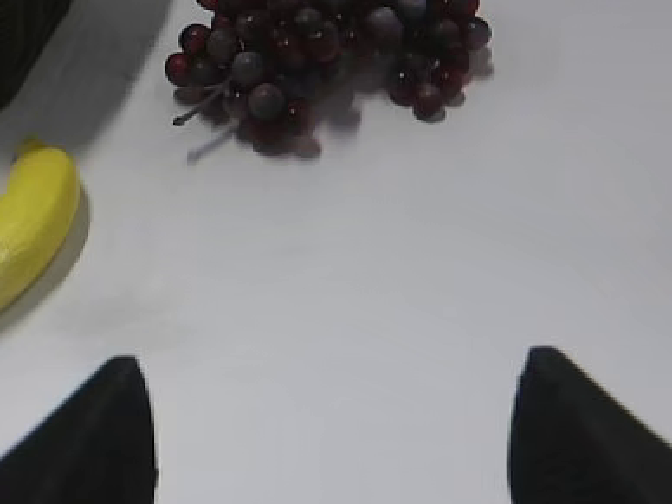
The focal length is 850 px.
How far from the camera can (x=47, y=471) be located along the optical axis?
8.6 cm

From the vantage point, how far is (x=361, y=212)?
44.2cm

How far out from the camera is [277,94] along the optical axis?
435mm

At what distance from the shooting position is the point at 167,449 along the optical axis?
0.364 m

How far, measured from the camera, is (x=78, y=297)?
401 millimetres

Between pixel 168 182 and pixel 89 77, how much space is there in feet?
0.325

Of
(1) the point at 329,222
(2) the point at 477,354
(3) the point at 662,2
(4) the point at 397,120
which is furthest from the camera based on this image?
(3) the point at 662,2

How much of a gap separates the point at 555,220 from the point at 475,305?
73 mm

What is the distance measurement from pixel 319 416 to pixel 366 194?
0.132m

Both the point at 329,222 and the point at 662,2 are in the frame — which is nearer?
the point at 329,222

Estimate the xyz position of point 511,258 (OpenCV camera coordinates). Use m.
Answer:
(0.088, 0.003, 0.426)

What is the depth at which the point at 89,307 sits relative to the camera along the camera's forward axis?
15.66 inches

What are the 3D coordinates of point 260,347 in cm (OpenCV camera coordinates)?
(-3.4, 4.4, 38.8)

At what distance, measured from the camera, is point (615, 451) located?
0.303 feet

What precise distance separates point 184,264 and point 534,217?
0.595ft

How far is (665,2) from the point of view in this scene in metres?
0.570

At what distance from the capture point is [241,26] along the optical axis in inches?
17.47

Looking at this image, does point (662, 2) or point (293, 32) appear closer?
point (293, 32)

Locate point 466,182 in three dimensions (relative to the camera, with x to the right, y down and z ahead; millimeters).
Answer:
(71, -37, 457)

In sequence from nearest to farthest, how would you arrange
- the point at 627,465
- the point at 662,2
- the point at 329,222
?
the point at 627,465, the point at 329,222, the point at 662,2

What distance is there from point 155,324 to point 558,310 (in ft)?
0.626

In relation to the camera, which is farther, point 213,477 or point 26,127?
point 26,127

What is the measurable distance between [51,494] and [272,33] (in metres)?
0.386
